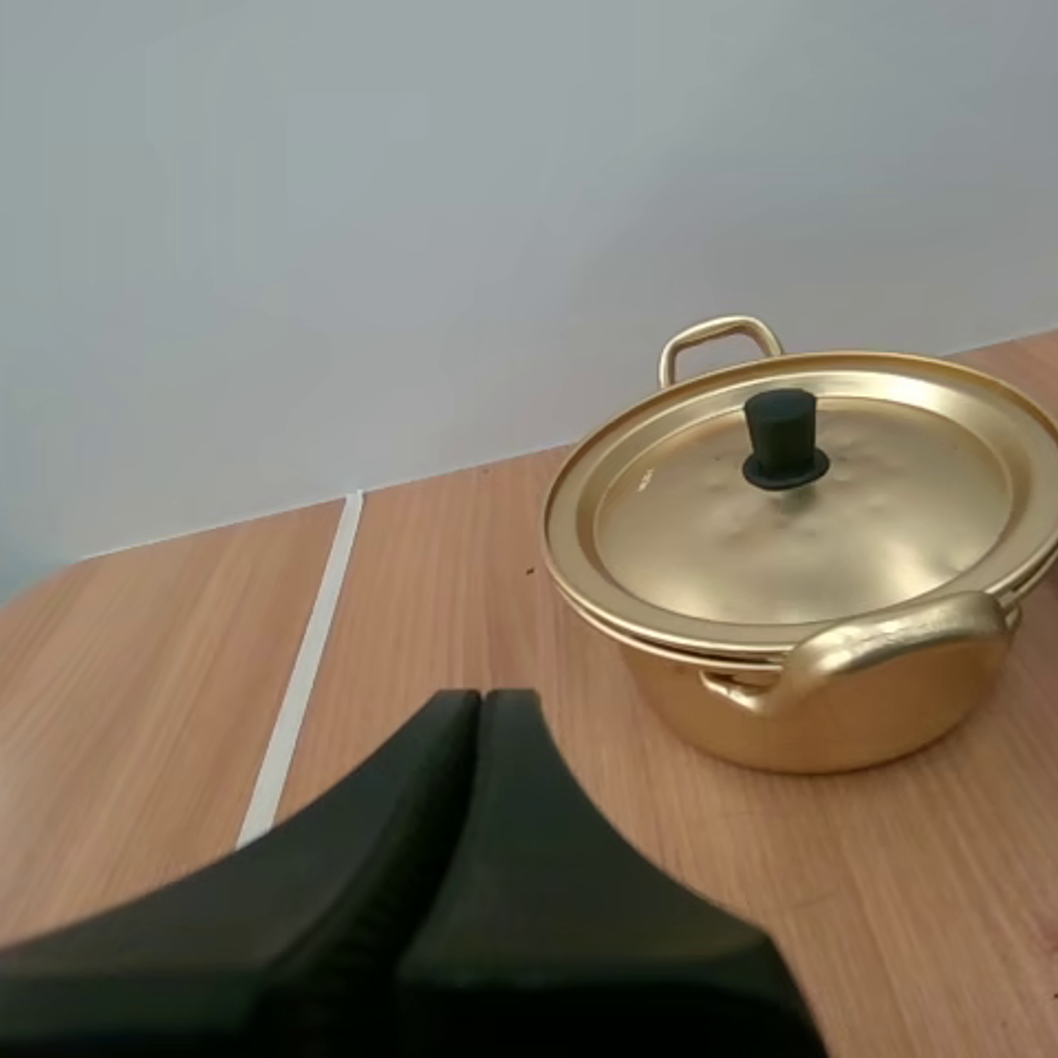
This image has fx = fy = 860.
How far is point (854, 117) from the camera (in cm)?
41.4
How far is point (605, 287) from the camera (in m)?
0.452
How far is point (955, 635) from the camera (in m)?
0.196
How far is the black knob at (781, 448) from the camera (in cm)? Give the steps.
Actual size ≈ 3.1 cm
Edges: (771, 390), (789, 487)
Size in pixels = √((789 - 771)² + (487 - 390)²) = 99 px
Depth = focal length · actual size / size in pixels = 860 · 3.1 / 99 = 26.9 cm
